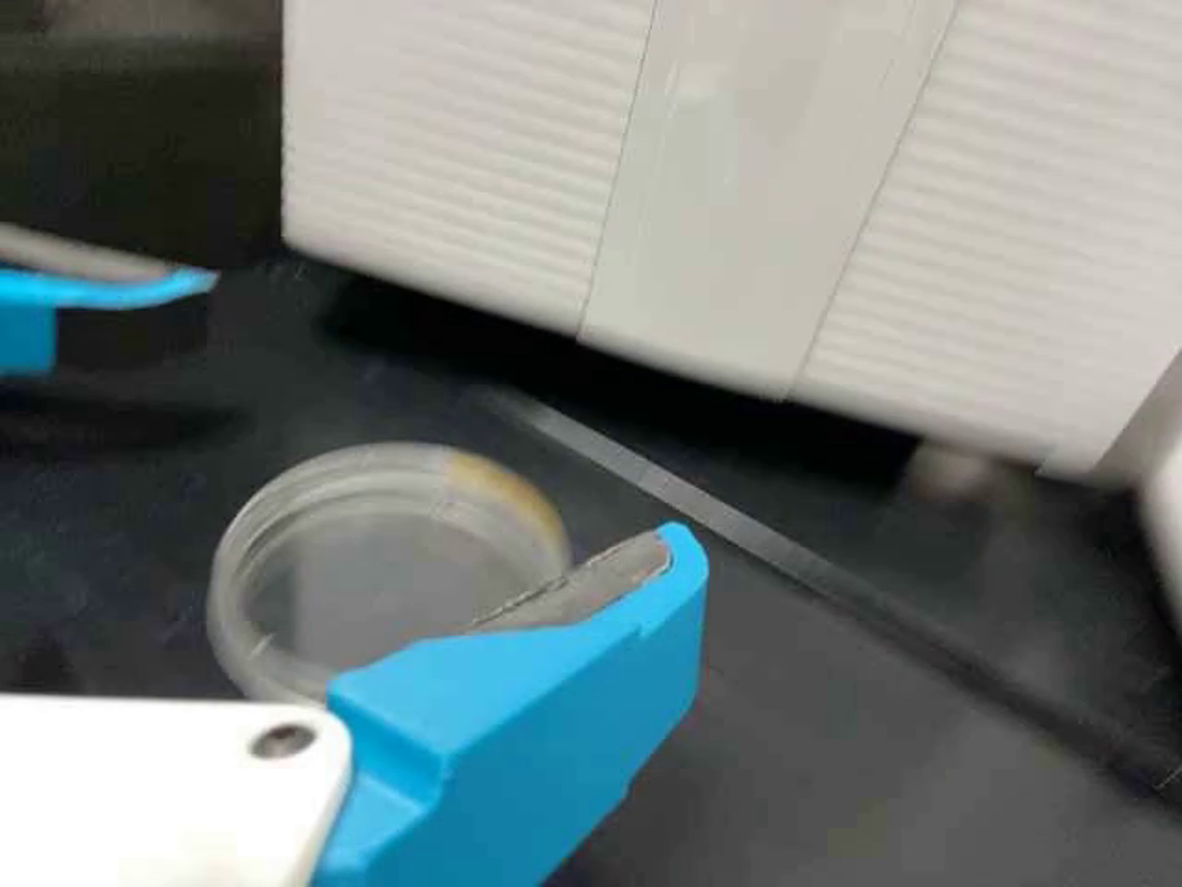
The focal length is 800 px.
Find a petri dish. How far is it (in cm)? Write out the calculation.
Pixel: (372, 549)
Opposite edges: (210, 633), (519, 478)
Size in the image = √((519 - 210)² + (633 - 478)²) = 346 px
True size ≈ 11.3 cm
Distance = focal length × true size / size in the image = 800 × 11.3 / 346 = 26.1 cm
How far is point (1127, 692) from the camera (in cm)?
26.9
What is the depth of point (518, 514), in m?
0.276
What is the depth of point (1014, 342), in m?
0.288
